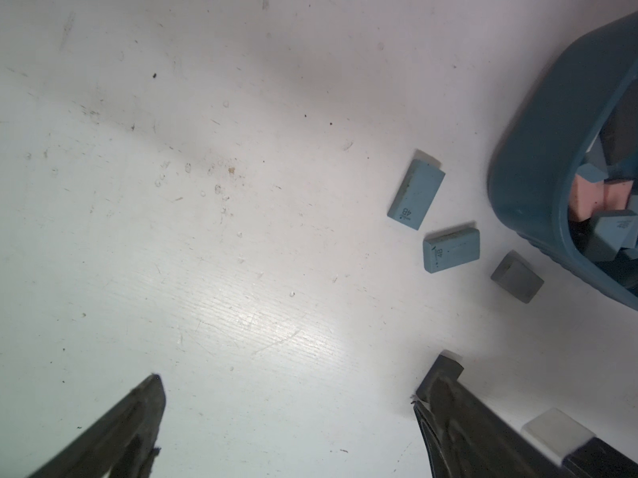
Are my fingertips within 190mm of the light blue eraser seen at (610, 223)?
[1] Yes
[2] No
2

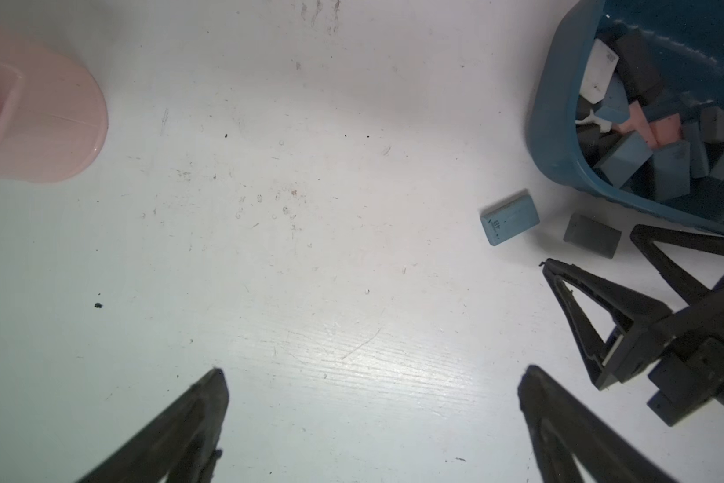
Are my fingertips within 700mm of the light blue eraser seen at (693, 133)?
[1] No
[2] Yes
2

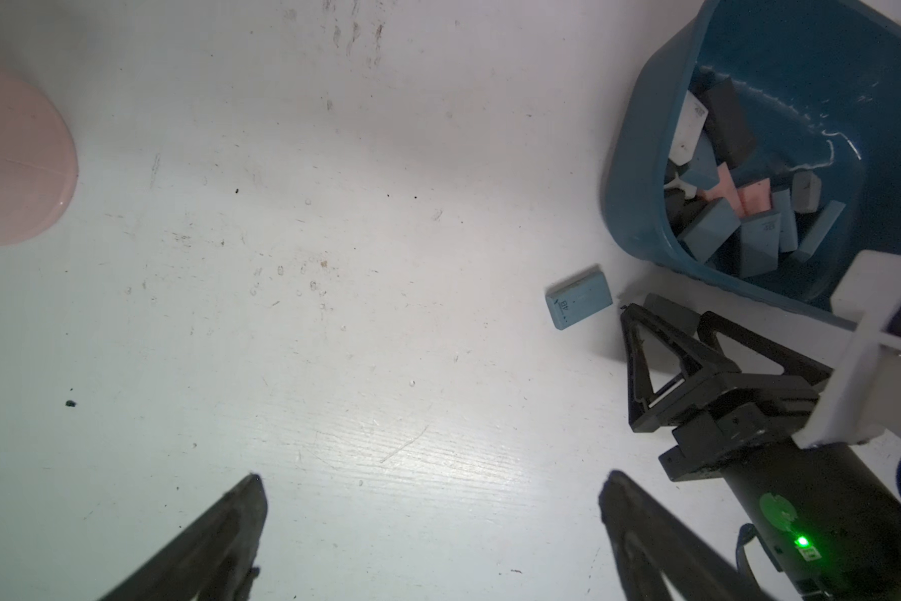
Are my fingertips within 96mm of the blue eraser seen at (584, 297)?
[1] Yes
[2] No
2

